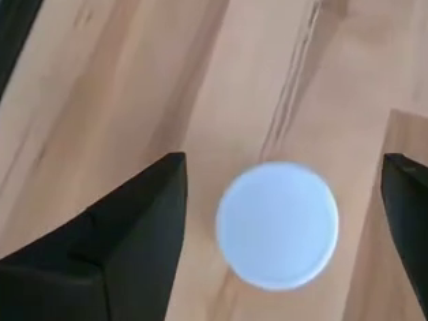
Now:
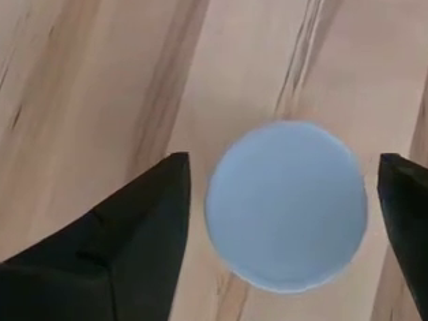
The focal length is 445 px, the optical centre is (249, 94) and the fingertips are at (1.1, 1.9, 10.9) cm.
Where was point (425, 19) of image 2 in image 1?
[384, 85]
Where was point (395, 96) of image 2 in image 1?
[361, 145]
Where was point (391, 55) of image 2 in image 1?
[357, 112]
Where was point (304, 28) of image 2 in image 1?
[286, 89]
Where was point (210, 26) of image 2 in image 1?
[208, 86]
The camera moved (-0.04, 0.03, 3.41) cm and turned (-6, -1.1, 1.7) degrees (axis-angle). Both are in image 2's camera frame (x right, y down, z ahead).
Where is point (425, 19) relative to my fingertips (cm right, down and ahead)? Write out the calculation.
Match in image 1: (384, 85)
Lens distortion: small
Corrected for the turn = (384, 85) rotated by (6, 1.1, -1.7) degrees = (394, 34)
Disparity in x = 394 − 425 = -31 px
Pixels from centre = 394 − 249 = 145 px
Depth = (focal length × move right − pixels from centre × move ahead) / disparity = (445 × (-0.04) − 145 × 3.41) / (-31) = (-17.8 − 494.45) / (-31) = -512.25 / (-31) = 16.5 cm
Right of the camera = (x − centre x) × depth / focal length = (425 − 249) × 16.5 / 445 = 6.5 cm
Down from the camera = (y − centre y) × depth / focal length = (19 − 94) × 16.5 / 445 = -2.8 cm
Offset = (right, down, depth) − fingertips = (6.5, -2.8, 16.5) − (1.1, 1.9, 10.9) = (5.4, -4.7, 5.6) cm
If I closed now, would that point be between the fingertips? no
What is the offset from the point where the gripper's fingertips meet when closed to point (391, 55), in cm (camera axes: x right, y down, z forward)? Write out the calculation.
Match in image 1: (357, 112)
Lens distortion: small
Corrected for the turn = (357, 112) rotated by (6, 1.1, -1.7) degrees = (366, 62)
Disparity in x = 366 − 391 = -25 px
Pixels from centre = 366 − 249 = 117 px
Depth = (focal length × move right − pixels from centre × move ahead) / disparity = (445 × (-0.04) − 117 × 3.41) / (-25) = (-17.8 − 398.97) / (-25) = -416.77 / (-25) = 16.7 cm
Right of the camera = (x − centre x) × depth / focal length = (391 − 249) × 16.7 / 445 = 5.3 cm
Down from the camera = (y − centre y) × depth / focal length = (55 − 94) × 16.7 / 445 = -1.5 cm
Offset = (right, down, depth) − fingertips = (5.3, -1.5, 16.7) − (1.1, 1.9, 10.9) = (4.2, -3.4, 5.8) cm
If I closed now, would that point be between the fingertips? no
